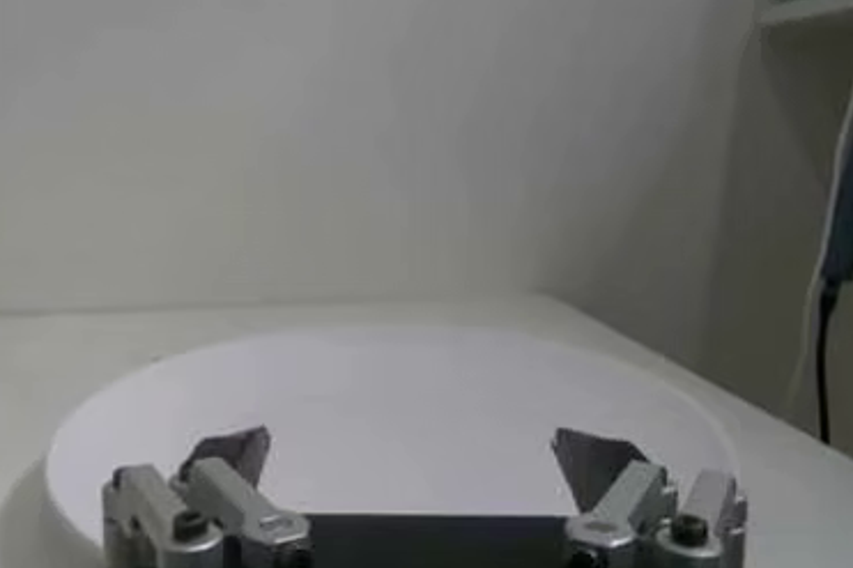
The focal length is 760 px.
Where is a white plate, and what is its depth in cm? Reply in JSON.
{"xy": [412, 417], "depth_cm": 43.6}
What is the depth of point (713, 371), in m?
0.836
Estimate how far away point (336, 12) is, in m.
0.670
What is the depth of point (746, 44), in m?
0.762
